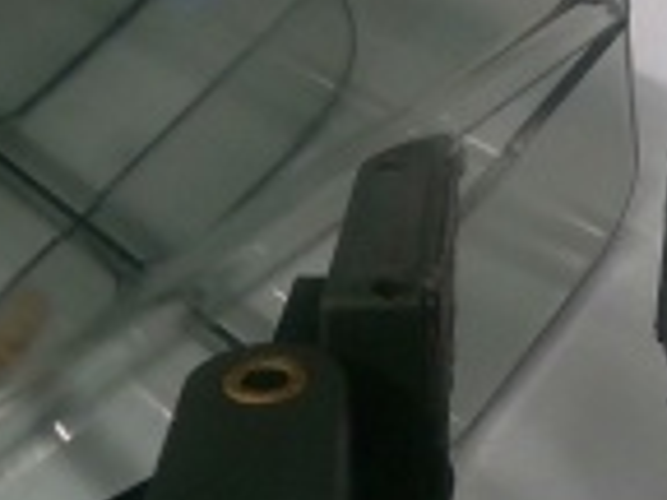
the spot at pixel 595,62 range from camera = 0.121 m.
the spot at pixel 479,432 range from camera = 0.150 m.
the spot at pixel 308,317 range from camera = 0.082 m.
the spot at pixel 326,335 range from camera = 0.076 m.
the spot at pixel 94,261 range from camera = 0.187 m.
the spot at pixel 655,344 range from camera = 0.148 m.
